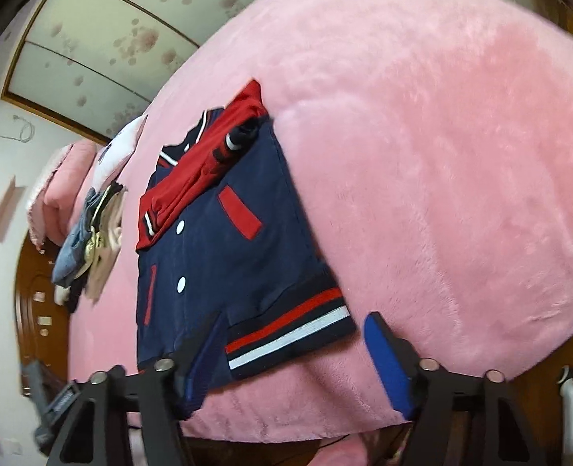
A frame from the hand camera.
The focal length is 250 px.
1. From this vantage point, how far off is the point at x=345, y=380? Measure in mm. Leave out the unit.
134
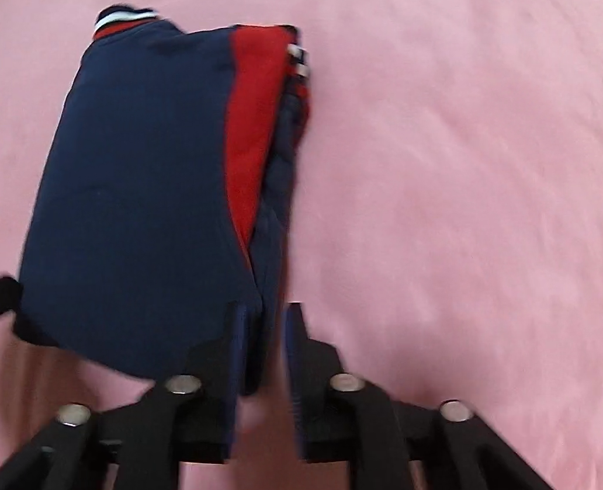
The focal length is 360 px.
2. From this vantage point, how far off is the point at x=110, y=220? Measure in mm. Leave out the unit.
122
